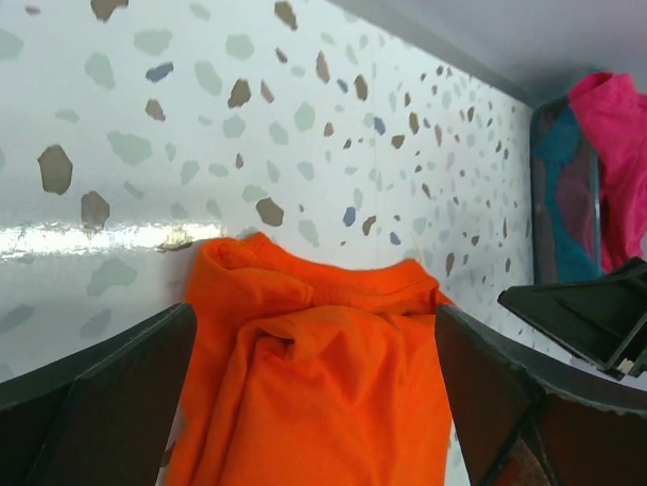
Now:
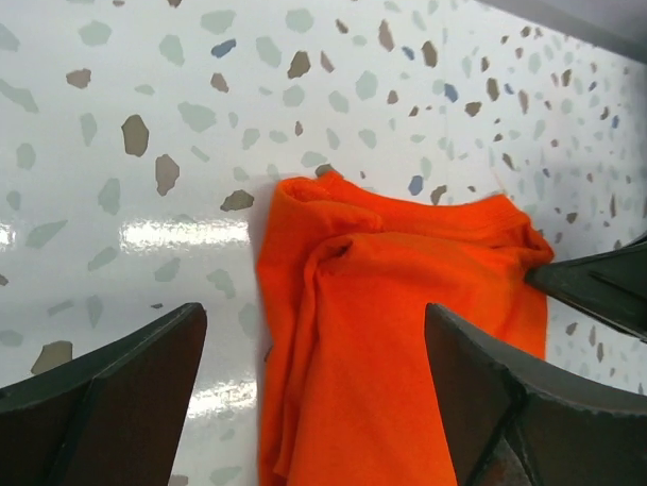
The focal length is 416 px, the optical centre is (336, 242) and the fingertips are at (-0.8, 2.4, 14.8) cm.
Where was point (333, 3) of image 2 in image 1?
[272, 31]
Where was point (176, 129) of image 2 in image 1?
[106, 162]
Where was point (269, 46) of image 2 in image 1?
[208, 72]
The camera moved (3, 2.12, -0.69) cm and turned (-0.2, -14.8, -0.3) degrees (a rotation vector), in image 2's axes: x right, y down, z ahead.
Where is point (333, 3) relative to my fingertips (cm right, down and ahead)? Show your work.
Match in image 1: (272, 31)
Lens distortion: small
Corrected for the turn = (272, 31) rotated by (0.2, 14.8, 0.3) degrees = (381, 30)
Disparity in x = 381 - 333 = 48 px
Pixels from centre = 381 - 336 = 45 px
Depth = (focal length × move right - pixels from centre × move ahead) / disparity = (416 × 3 - 45 × (-0.69)) / 48 = (1248 - (-31.05)) / 48 = 1279.05 / 48 = 26.6 cm
Right of the camera ≈ -0.2 cm
Down from the camera ≈ -15.4 cm
From the fingertips = (right, down, depth) - fingertips = (-0.2, -15.4, 26.6) - (-0.8, 2.4, 14.8) = (0.6, -17.8, 11.8) cm
If I closed now, would that point be between the fingertips? no
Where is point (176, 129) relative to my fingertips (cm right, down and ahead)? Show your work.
Match in image 1: (106, 162)
Lens distortion: small
Corrected for the turn = (106, 162) rotated by (0.2, 14.8, 0.3) degrees = (231, 168)
Disparity in x = 231 - 176 = 55 px
Pixels from centre = 231 - 336 = -105 px
Depth = (focal length × move right - pixels from centre × move ahead) / disparity = (416 × 3 - (-105) × (-0.69)) / 55 = (1248 - 72.45) / 55 = 1175.55 / 55 = 21.4 cm
Right of the camera = (x - centre x) × depth / focal length = (176 - 336) × 21.4 / 416 = -8.2 cm
Down from the camera = (y - centre y) × depth / focal length = (129 - 242) × 21.4 / 416 = -5.8 cm
From the fingertips = (right, down, depth) - fingertips = (-8.2, -5.8, 21.4) - (-0.8, 2.4, 14.8) = (-7.4, -8.2, 6.6) cm
If I closed now, would that point be between the fingertips? no
